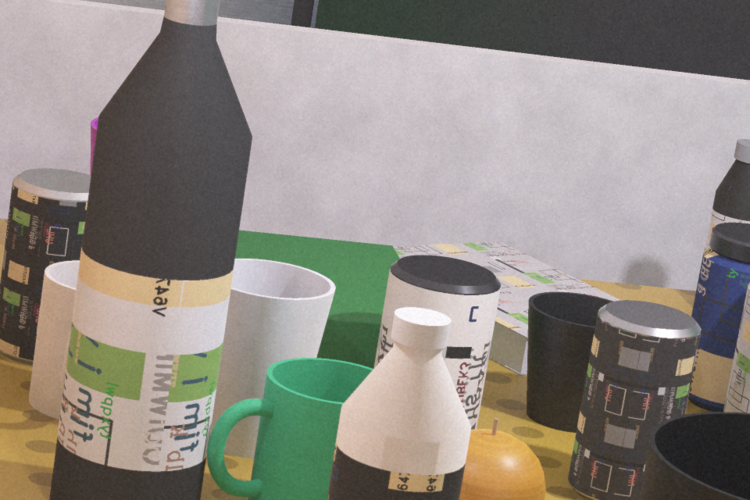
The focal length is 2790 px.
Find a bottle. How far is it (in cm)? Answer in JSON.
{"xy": [404, 421], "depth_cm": 144.3}
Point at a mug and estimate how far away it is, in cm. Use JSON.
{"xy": [289, 430], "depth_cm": 162.4}
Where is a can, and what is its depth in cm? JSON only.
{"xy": [630, 394], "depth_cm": 174.4}
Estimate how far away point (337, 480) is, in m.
1.468
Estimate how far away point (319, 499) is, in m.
1.628
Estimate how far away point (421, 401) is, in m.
1.447
